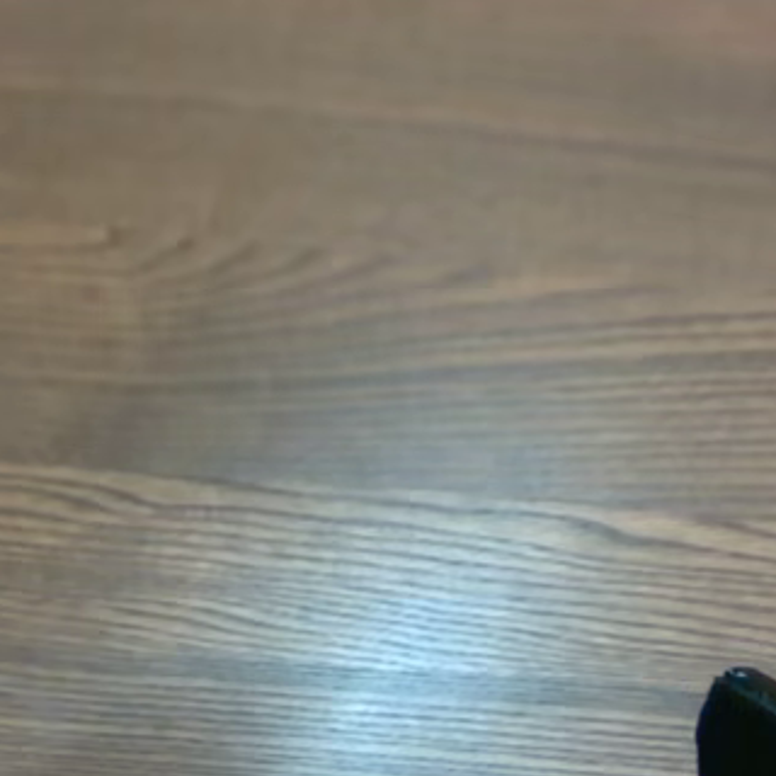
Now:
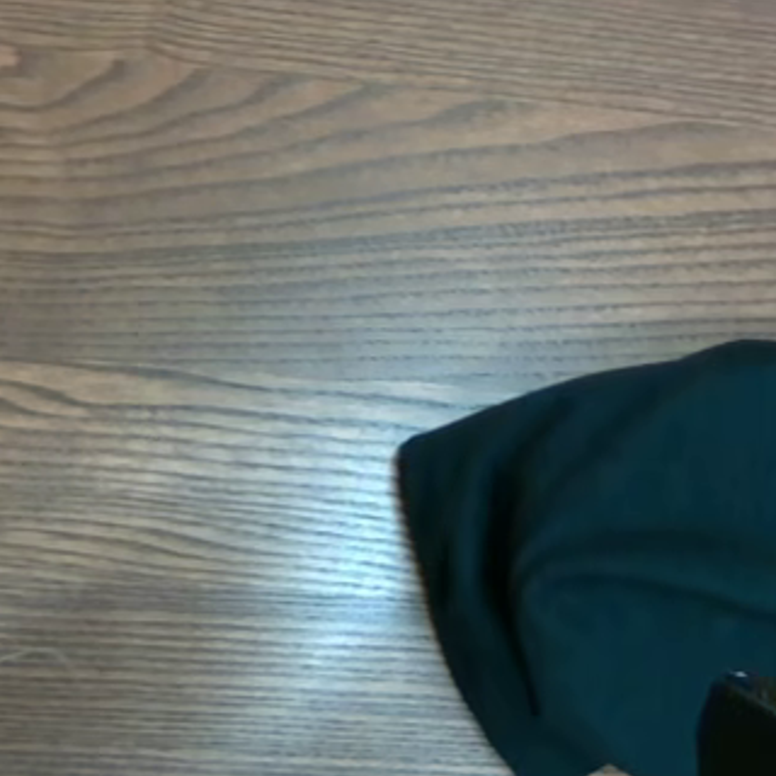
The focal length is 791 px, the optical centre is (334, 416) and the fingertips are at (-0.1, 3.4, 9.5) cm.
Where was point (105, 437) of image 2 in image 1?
[168, 531]
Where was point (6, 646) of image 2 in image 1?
[79, 705]
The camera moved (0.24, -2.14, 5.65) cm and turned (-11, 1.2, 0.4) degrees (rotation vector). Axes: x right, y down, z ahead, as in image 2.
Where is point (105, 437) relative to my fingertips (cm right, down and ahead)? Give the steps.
Same point in image 1: (168, 531)
Lens distortion: small
Without the rotation = (168, 531) rotated by (11, -1.2, -0.4) degrees = (153, 380)
Shift in y = 380 − 437 = -57 px
Pixels from centre = 380 − 416 = -36 px
Depth = (focal length × move down − pixels from centre × move ahead) ÷ shift = (791 × (-2.14) − (-36) × 5.65) ÷ (-57) = (-1692.74 − (-203.4)) ÷ (-57) = -1489.34 ÷ (-57) = 26.1 cm
Right of the camera = (x − centre x) × depth ÷ focal length = (105 − 334) × 26.1 ÷ 791 = -7.6 cm
Down from the camera = (y − centre y) × depth ÷ focal length = (437 − 416) × 26.1 ÷ 791 = 0.7 cm
Offset = (right, down, depth) − fingertips = (-7.6, 0.7, 26.1) − (-0.1, 3.4, 9.5) = (-7.5, -2.7, 16.6) cm
Would closing now pinch that exact spot? no
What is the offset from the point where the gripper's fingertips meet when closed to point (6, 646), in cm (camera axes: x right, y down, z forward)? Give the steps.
Same point in image 1: (79, 705)
Lens distortion: small
Without the rotation = (79, 705) rotated by (11, -1.2, -0.4) degrees = (75, 545)
Shift in y = 545 − 646 = -101 px
Pixels from centre = 545 − 416 = 129 px
Depth = (focal length × move down − pixels from centre × move ahead) ÷ shift = (791 × (-2.14) − 129 × 5.65) ÷ (-101) = (-1692.74 − 728.85) ÷ (-101) = -2421.59 ÷ (-101) = 24.0 cm
Right of the camera = (x − centre x) × depth ÷ focal length = (6 − 334) × 24.0 ÷ 791 = -10.0 cm
Down from the camera = (y − centre y) × depth ÷ focal length = (646 − 416) × 24.0 ÷ 791 = 7.0 cm
Offset = (right, down, depth) − fingertips = (-10.0, 7.0, 24.0) − (-0.1, 3.4, 9.5) = (-9.9, 3.6, 14.5) cm
Would closing now pinch that exact spot? no
